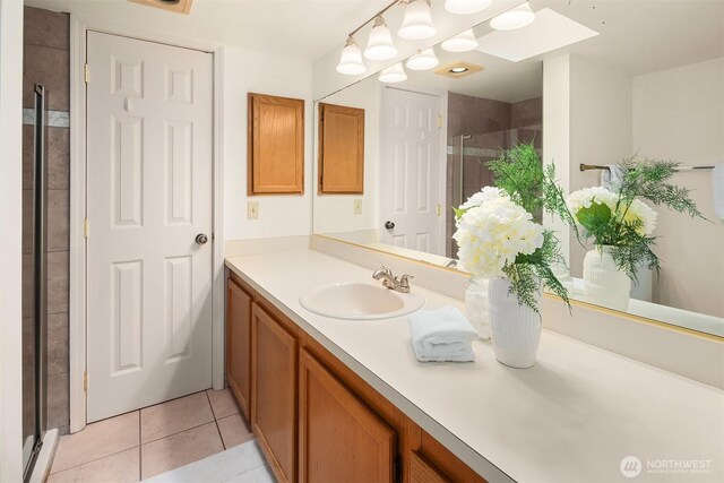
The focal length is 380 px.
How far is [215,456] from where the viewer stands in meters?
1.80

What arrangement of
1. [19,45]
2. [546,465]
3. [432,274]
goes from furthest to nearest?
[432,274], [19,45], [546,465]

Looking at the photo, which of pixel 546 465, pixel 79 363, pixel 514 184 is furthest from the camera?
pixel 79 363

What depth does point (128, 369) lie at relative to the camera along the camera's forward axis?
213cm

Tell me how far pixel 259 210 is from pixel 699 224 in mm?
2104

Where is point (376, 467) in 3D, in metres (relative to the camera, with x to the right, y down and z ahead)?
(0.03, 0.52, 0.88)

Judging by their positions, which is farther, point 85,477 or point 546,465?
point 85,477

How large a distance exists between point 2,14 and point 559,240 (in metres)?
1.65

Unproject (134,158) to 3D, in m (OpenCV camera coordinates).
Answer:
(-1.22, -0.44, 2.06)

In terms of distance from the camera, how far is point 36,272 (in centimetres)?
172

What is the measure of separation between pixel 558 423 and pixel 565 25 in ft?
3.52

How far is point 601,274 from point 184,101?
219cm

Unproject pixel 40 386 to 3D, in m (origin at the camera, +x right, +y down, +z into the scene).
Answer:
(-1.47, 0.66, 1.76)

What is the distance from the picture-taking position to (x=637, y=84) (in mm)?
928

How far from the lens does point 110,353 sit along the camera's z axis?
208 centimetres

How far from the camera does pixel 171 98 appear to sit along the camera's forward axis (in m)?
2.14

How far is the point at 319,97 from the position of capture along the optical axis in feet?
8.09

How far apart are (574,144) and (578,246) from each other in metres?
0.29

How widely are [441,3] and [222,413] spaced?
228 cm

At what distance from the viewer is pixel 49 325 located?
1.91m

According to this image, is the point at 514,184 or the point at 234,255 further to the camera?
the point at 234,255

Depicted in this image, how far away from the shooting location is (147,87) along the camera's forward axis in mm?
2066

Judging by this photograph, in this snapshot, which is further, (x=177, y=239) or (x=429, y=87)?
(x=177, y=239)
